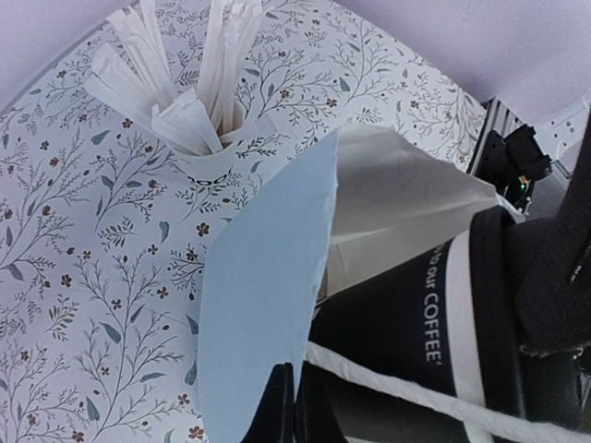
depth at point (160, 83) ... 0.244 metres
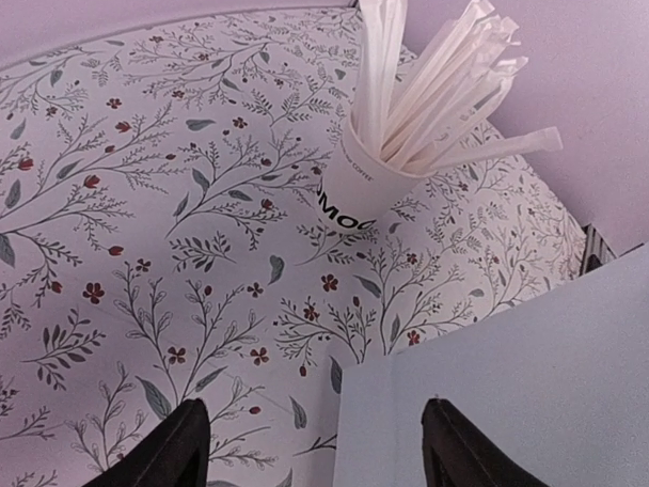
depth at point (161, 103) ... 0.348 metres
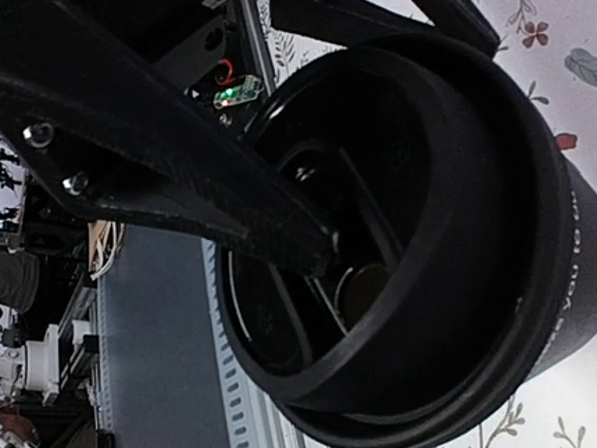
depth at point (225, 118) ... 0.395 metres
